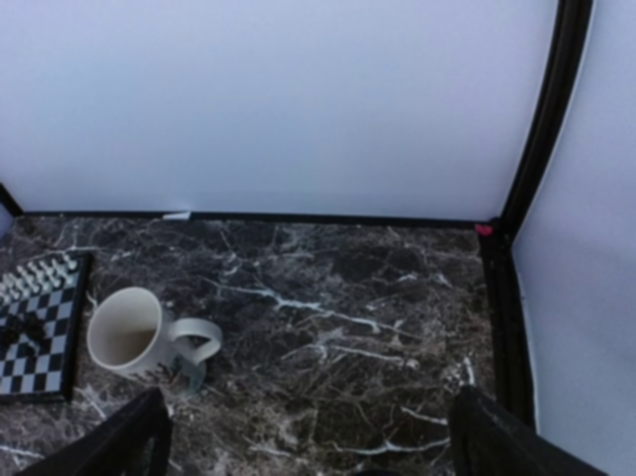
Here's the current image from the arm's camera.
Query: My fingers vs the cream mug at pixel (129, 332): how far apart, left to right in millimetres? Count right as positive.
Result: -204
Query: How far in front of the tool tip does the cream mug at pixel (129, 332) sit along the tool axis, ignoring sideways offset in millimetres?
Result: 198
